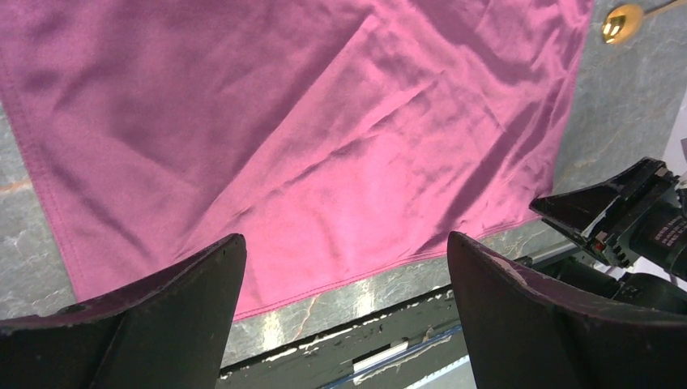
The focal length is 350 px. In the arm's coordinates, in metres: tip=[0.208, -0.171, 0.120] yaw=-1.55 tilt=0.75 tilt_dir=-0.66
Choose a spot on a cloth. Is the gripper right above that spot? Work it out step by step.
Cloth: at (334, 127)
Going straight down, the gripper lands at: (263, 179)
Error right in the picture ≈ 0.056 m
Error up in the picture ≈ 0.032 m
Picture right, in the arm's axes = (cos(yaw), sin(yaw)) = (cos(-1.55), sin(-1.55)) = (0.021, -1.000)
Picture up, in the arm's axes = (-sin(yaw), cos(yaw)) = (1.000, 0.021)
Move = error right × picture right + error up × picture up = 0.056 × (0.021, -1.000) + 0.032 × (1.000, 0.021) = (0.033, -0.055) m
Goal = tip + move = (0.208, -0.171) + (0.033, -0.055) = (0.241, -0.226) m
Distance to move = √(0.033² + (-0.055)²) = 0.064 m
Lined up (within 0.02 m)? 0.064 ≥ 0.02, so no
